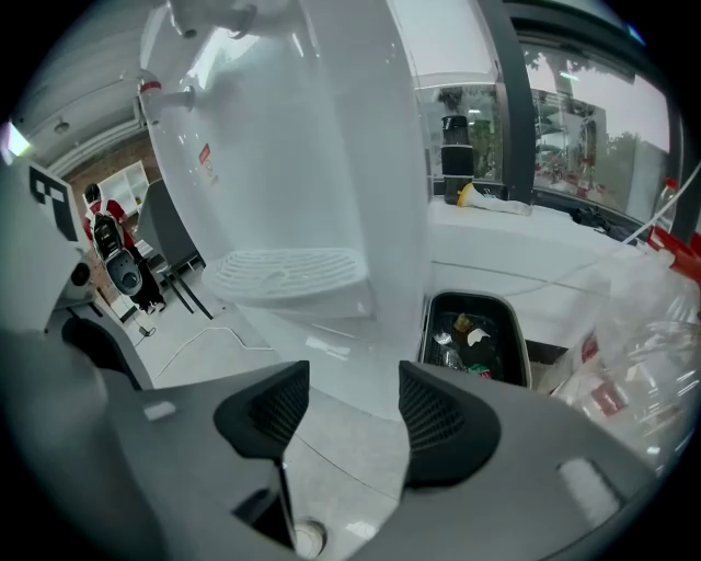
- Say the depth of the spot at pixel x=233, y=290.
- Maybe 111 millimeters.
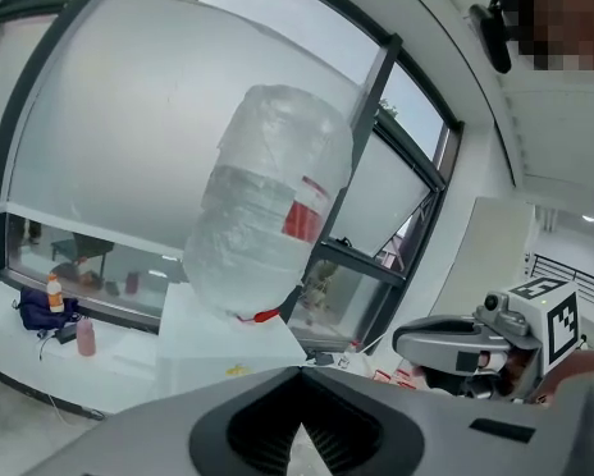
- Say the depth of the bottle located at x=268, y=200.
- Maybe 299 millimeters.
